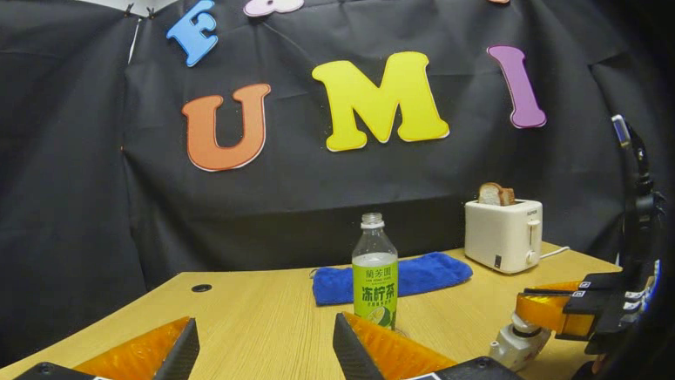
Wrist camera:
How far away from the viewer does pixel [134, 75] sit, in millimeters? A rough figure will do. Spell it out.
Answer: Seven hundred seventy-one millimetres.
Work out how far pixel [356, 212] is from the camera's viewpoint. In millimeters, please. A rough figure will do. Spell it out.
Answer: Six hundred ninety-one millimetres.
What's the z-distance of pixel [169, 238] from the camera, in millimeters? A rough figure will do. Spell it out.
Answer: Seven hundred thirty-five millimetres.
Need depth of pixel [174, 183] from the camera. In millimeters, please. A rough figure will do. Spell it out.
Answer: Seven hundred twenty-four millimetres.
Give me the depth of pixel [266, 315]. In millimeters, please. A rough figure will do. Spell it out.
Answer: Four hundred thirty-three millimetres.
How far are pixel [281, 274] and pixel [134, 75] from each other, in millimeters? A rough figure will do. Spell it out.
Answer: Nine hundred seventy-nine millimetres.
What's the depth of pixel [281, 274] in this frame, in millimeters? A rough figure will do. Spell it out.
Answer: Six hundred fifty-nine millimetres.
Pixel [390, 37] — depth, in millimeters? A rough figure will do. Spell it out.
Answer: Seven hundred nine millimetres.
